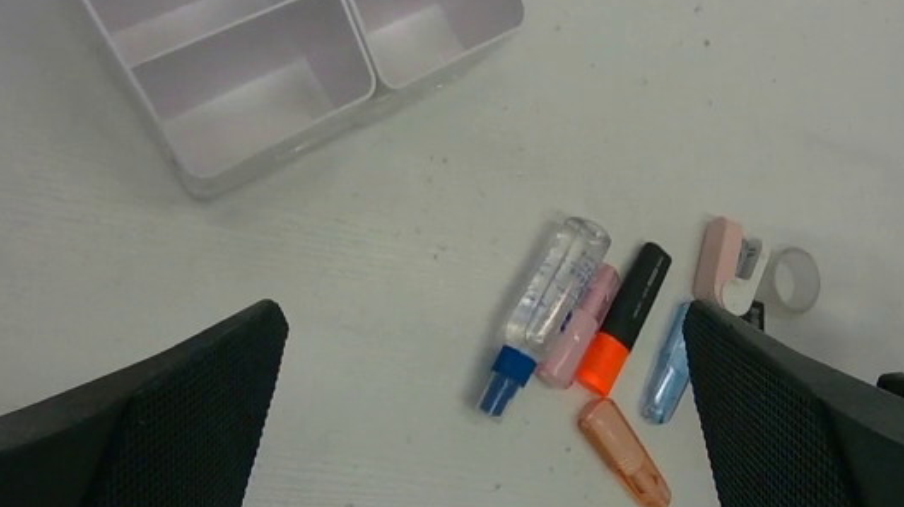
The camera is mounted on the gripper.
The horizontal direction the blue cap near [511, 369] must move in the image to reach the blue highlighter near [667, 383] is right.
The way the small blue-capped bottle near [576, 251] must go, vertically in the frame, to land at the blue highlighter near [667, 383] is down.
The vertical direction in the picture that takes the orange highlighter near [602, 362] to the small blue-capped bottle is up.
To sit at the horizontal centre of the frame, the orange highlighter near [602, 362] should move left.
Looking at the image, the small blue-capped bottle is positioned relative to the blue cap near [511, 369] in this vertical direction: up.
